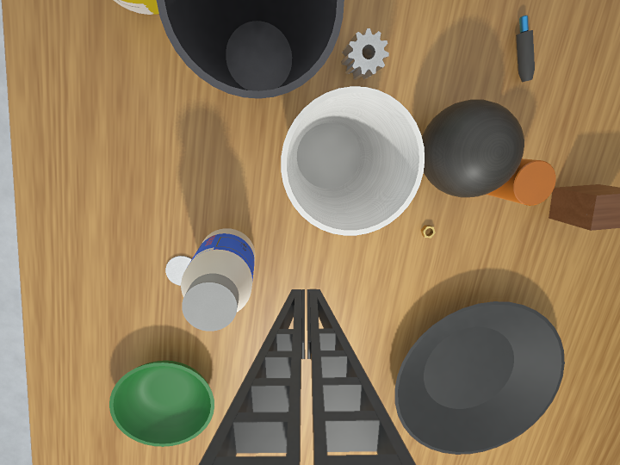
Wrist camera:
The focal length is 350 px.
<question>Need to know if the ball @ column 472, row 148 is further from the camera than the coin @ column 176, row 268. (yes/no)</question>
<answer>no</answer>
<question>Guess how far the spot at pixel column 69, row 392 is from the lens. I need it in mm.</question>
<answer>295mm</answer>
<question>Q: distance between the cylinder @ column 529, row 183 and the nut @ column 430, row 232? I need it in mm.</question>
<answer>79mm</answer>
